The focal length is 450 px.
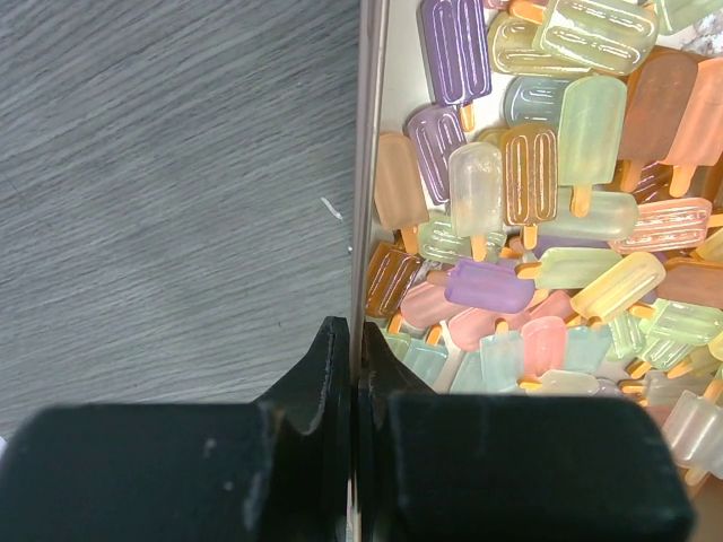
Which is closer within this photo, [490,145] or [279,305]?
[490,145]

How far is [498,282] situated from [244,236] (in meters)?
0.100

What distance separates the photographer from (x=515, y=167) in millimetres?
142

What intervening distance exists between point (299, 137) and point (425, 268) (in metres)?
0.065

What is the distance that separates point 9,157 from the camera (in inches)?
7.03

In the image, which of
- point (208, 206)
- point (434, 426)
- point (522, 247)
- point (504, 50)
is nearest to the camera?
point (434, 426)

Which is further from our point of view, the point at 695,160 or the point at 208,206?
the point at 208,206

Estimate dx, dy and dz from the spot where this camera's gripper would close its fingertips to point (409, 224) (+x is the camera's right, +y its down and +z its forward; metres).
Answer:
(0.020, -0.035, 0.005)

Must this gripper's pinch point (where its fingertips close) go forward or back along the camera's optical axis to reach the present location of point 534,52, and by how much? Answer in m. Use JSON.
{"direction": "back", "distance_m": 0.020}

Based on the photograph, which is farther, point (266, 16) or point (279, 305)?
point (279, 305)

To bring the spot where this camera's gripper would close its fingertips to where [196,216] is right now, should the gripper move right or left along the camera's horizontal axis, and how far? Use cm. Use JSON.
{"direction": "left", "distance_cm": 6.4}

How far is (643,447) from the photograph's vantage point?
0.103ft

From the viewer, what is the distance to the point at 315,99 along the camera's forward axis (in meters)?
0.153

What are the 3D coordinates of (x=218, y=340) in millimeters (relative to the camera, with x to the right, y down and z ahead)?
(-66, 31, 204)

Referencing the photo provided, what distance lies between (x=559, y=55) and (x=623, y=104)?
25 millimetres

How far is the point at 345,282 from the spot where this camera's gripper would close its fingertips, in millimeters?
36

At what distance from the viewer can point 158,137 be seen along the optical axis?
6.56 inches

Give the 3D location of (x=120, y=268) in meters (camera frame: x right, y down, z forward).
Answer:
(-0.107, -0.002, 0.194)

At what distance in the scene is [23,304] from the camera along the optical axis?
0.689 feet

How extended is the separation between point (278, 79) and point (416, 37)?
0.162ft

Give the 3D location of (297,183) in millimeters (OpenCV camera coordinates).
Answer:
(-24, -34, 167)

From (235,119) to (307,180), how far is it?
0.034 m

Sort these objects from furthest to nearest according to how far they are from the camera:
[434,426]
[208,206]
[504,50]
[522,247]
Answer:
[208,206]
[522,247]
[504,50]
[434,426]

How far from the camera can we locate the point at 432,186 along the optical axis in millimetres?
149

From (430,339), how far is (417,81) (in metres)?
0.093

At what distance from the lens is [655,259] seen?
5.93 inches

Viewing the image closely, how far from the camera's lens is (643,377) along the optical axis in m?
0.174
